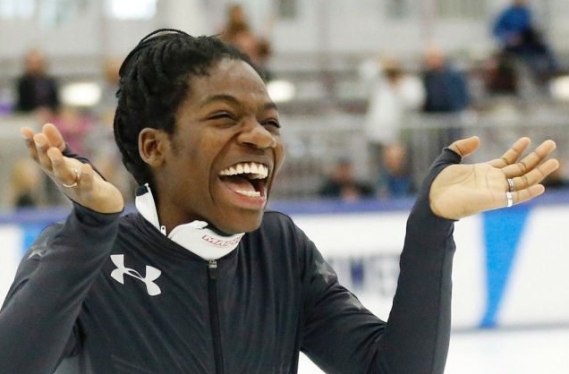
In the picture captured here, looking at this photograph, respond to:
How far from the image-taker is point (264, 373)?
4260 mm

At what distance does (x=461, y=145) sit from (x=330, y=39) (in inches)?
1019

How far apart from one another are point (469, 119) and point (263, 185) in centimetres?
1665

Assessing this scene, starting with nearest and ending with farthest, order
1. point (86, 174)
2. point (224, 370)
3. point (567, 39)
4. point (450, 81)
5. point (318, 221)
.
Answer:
point (86, 174) → point (224, 370) → point (318, 221) → point (450, 81) → point (567, 39)

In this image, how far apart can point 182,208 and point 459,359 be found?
1074 cm

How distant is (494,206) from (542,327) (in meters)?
14.7

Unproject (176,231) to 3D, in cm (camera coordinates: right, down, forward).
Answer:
(-21, 8, 424)

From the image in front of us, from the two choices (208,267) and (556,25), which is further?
(556,25)

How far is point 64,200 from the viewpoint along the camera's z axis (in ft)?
61.9

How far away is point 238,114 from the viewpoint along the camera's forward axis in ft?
13.4

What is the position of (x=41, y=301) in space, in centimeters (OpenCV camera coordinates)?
(-39, 19, 359)

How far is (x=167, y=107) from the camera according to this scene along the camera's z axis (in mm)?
4198

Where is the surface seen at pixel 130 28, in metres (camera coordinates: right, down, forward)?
(-1.92, -1.98, 27.57)

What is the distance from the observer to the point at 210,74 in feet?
13.7

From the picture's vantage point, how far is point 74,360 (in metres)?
4.13

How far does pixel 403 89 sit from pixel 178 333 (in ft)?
57.6

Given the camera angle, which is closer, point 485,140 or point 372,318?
point 372,318

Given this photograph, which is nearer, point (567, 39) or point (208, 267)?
point (208, 267)

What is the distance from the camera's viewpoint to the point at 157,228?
14.2ft

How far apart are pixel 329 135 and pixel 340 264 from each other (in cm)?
224

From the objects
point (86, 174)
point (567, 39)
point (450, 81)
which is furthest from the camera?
point (567, 39)

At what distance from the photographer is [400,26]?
30853 mm

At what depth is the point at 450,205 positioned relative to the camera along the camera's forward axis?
3.99 metres
